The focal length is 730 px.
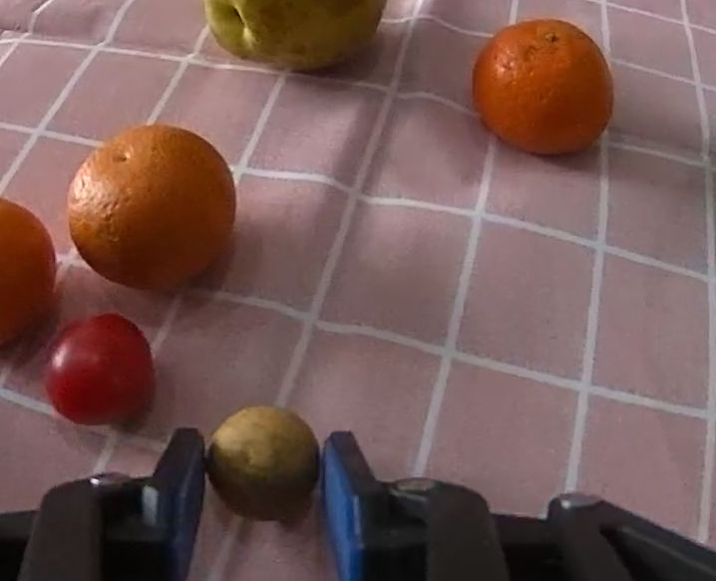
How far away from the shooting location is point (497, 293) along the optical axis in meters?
0.212

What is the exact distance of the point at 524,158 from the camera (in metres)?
0.242

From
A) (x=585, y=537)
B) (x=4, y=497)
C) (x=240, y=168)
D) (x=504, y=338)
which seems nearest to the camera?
(x=585, y=537)

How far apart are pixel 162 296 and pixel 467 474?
9.8 cm

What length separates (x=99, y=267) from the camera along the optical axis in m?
0.192

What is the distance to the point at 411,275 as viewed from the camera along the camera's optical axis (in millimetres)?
214

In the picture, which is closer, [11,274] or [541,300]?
[11,274]

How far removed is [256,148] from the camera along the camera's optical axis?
24.1 cm

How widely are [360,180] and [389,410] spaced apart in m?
0.079

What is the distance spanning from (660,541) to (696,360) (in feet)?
0.452

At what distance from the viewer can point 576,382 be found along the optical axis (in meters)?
0.197

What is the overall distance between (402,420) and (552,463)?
41mm

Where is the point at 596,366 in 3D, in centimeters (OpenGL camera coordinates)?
(6.6, -2.1, -20.0)

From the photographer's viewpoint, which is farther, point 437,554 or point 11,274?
point 11,274

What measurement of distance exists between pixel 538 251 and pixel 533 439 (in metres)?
0.060

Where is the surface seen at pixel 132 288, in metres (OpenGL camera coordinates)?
(-0.065, 0.000, -0.210)

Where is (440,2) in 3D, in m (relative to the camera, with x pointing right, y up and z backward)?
(0.036, 0.117, -0.289)

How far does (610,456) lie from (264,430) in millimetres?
95

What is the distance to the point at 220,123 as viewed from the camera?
0.249 meters

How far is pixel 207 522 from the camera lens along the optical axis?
0.566 ft

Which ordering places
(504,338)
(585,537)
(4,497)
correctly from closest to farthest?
(585,537), (4,497), (504,338)

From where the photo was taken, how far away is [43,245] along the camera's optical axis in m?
0.187

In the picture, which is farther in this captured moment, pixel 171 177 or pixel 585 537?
pixel 171 177
